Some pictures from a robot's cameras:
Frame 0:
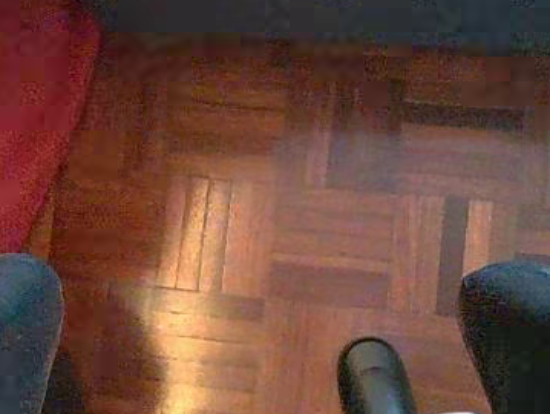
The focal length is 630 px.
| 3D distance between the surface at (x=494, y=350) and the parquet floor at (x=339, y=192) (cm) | 58.1 |
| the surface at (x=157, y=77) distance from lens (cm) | 70.9 |
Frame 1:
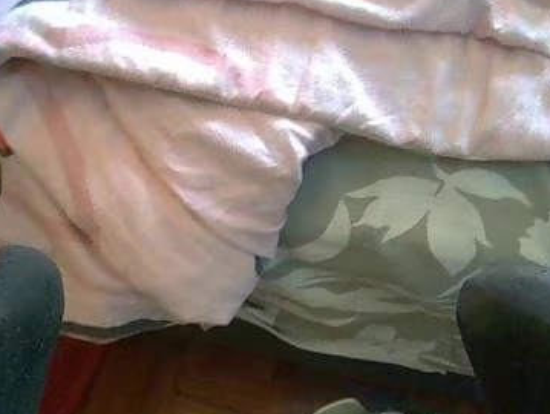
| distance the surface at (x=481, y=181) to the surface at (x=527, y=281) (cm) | 24.5 |
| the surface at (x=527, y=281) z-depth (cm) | 9.0 |
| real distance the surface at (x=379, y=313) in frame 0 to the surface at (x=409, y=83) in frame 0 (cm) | 24.7 |
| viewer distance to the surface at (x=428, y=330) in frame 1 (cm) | 44.4 |
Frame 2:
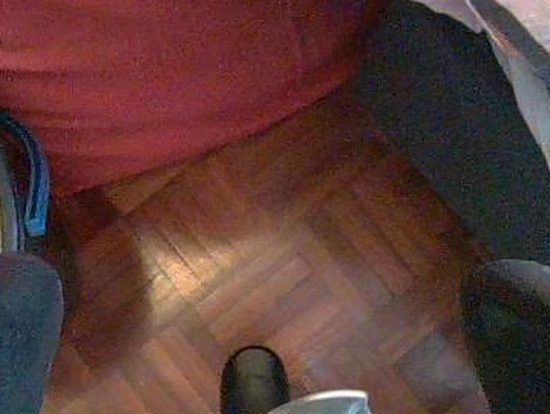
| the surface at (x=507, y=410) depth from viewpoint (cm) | 9.1 |
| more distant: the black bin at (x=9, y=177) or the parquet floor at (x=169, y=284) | parquet floor |
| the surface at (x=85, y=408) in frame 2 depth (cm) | 61.2 |
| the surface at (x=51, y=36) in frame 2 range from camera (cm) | 38.6 |
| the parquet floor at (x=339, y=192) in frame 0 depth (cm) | 67.4 |
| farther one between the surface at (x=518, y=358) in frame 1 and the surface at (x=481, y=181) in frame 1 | surface at (x=481, y=181) in frame 1 |
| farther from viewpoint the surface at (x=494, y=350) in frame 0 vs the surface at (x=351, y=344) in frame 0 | surface at (x=351, y=344) in frame 0 |
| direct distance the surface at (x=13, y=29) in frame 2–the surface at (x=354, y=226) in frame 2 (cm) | 40.1 |
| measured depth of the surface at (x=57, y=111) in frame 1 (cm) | 28.4 |
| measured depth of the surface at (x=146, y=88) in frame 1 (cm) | 28.1 |
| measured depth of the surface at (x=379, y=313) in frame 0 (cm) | 65.6 |
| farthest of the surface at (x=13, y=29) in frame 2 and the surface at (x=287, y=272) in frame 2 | surface at (x=287, y=272) in frame 2 |
